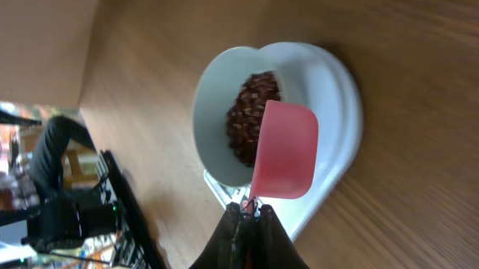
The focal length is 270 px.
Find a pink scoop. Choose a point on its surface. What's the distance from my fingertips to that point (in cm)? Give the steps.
Where the fingertips would meet: at (254, 217), depth ≈ 9.5 cm
Pink scoop: at (284, 168), depth ≈ 11.8 cm
Forward = object depth - fingertip depth = 11.8 - 9.5 = 2.3 cm
Right of the fingertips ≈ 1.3 cm
Down from the fingertips ≈ -1.3 cm
Straight-line distance = sqrt(forward^2 + right^2 + down^2) = sqrt(2.3^2 + 1.3^2 + (-1.3)^2) = 2.9 cm
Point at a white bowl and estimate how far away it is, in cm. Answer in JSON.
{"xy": [241, 62], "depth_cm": 25.4}
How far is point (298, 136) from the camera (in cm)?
12.2
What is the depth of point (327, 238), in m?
0.258
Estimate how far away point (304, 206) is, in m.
0.251
